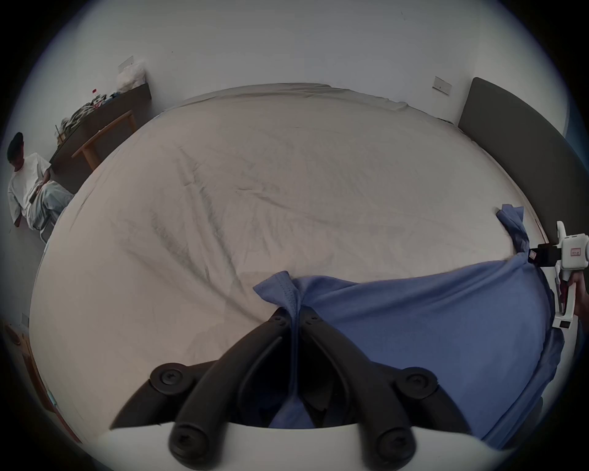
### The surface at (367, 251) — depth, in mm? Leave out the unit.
148

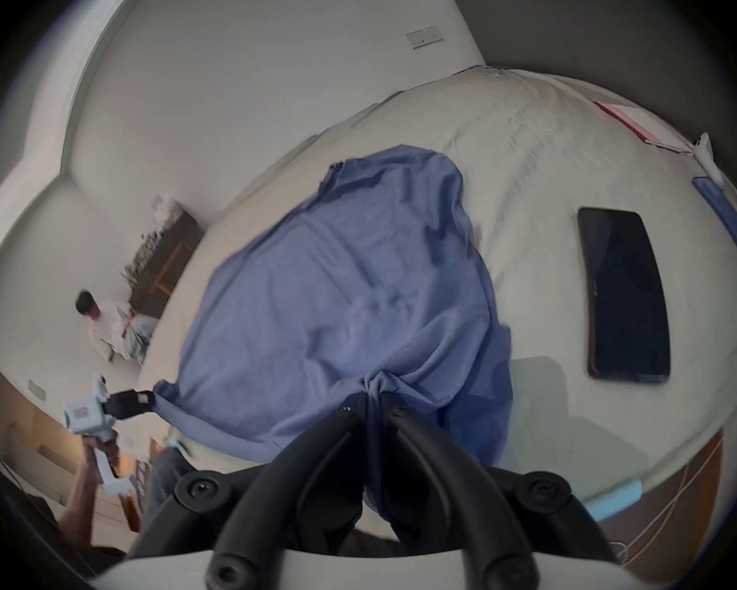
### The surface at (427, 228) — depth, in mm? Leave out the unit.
241

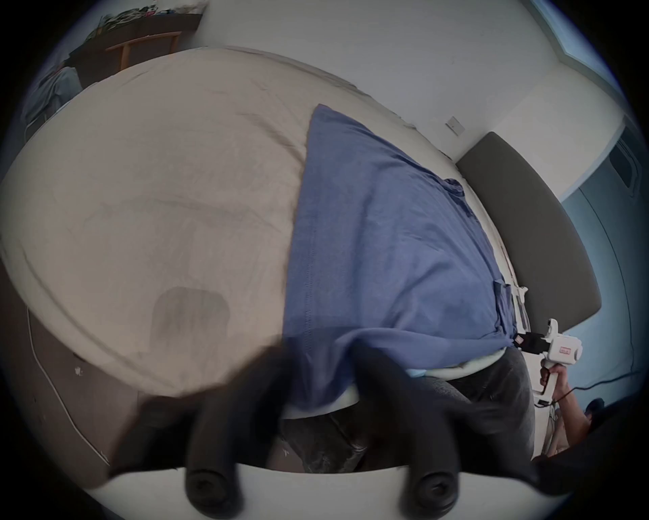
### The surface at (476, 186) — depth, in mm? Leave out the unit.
1065

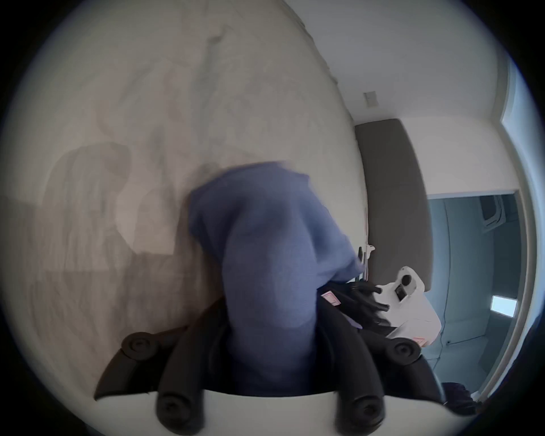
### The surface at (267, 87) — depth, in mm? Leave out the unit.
152

